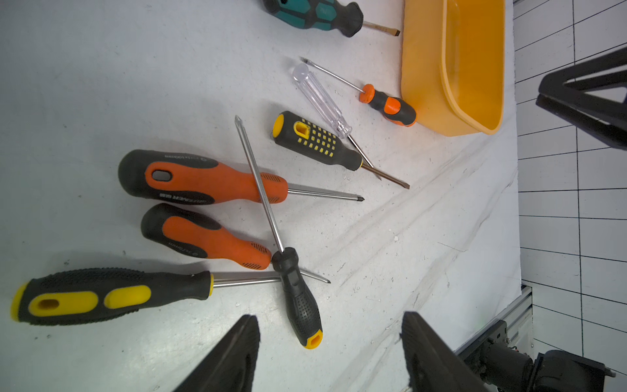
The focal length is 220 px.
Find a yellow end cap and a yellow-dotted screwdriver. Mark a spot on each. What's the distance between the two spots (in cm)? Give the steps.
Yellow end cap: pixel (277, 128), depth: about 17.5 cm
Yellow-dotted screwdriver: pixel (297, 134), depth: about 17.4 cm
Offset across the image: about 1.6 cm
Depth offset = 17.5 - 17.4 = 0.1 cm
Distance = sqrt(offset across the image^2 + depth offset^2) = sqrt(1.6^2 + 0.1^2) = 1.6 cm
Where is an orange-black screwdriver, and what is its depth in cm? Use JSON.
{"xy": [397, 110], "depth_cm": 25.2}
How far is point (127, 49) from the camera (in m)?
0.137
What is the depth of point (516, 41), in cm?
59.1
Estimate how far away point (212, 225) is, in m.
0.146
